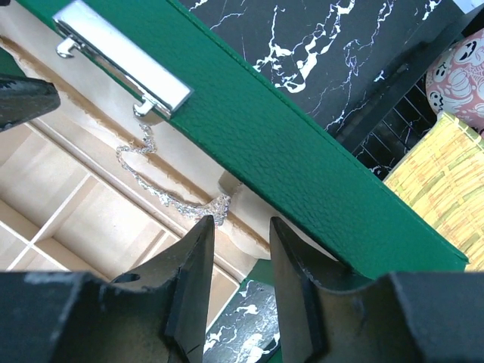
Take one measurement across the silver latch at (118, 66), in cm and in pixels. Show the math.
True span ≈ 3.3 cm
Edges: (54, 15), (174, 111)
Span in pixels = √((174 − 54)² + (111 − 15)²) = 154 px
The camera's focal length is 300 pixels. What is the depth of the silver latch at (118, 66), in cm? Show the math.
Depth = focal length × true span / span in pixels = 300 × 3.3 / 154 = 6.4 cm
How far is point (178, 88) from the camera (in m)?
0.070
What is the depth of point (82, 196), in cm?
26.8
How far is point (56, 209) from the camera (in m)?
0.266
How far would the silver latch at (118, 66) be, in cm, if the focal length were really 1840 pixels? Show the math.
Depth = focal length × true span / span in pixels = 1840 × 3.3 / 154 = 39.4 cm
